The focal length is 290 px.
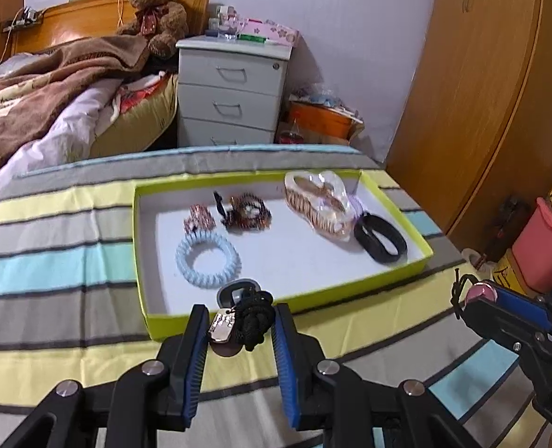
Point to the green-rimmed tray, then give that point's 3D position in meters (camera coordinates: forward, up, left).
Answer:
[403,274], at (0.267, -0.049, -0.129)

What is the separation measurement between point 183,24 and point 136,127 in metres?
0.541

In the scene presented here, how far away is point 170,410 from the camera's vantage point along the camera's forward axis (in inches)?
2.37

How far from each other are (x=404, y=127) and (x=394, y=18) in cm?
56.2

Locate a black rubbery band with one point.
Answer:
(379, 239)

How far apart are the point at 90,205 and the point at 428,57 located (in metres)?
1.396

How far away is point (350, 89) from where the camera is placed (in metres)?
1.322

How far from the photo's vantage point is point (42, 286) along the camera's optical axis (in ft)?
0.601

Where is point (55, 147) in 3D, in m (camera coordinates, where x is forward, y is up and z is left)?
(0.449, 0.166, 0.443)

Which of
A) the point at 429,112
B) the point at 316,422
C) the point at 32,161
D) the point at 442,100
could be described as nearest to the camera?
the point at 316,422

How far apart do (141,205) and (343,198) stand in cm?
20.5

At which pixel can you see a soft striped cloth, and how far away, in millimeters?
(56,244), 219 millimeters

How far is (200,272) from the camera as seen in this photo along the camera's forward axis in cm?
23.4

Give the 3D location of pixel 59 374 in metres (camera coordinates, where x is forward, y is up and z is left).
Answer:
(0.138, -0.105, 0.147)

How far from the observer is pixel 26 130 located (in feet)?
1.588

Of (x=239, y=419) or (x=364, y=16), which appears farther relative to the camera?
(x=364, y=16)

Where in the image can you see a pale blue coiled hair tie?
(209, 259)

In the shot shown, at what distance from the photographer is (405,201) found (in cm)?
40.5

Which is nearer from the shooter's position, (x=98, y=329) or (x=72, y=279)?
(x=98, y=329)

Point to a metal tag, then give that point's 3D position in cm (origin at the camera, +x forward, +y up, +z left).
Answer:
(223, 325), at (10.7, -4.0, 2.0)

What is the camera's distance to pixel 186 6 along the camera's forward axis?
3.357ft

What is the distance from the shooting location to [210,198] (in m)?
0.299
